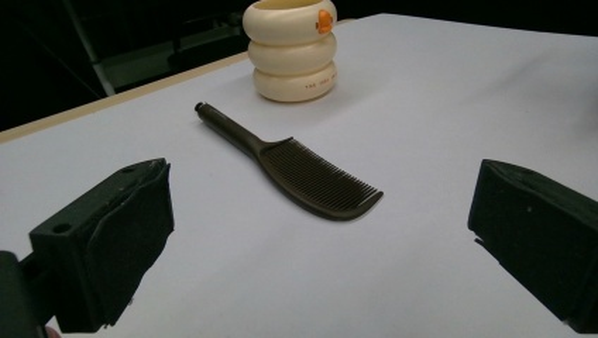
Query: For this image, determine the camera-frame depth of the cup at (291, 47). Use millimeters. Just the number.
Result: 314
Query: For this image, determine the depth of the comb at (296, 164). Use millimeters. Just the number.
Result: 258
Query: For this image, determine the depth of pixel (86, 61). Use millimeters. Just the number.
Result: 1449
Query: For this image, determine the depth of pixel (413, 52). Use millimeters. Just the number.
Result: 453
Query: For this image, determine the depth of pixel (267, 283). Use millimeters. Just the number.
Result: 177
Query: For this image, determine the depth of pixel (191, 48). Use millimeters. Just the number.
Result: 1305
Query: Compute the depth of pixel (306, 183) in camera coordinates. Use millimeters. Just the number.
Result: 239
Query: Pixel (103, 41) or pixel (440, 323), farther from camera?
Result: pixel (103, 41)
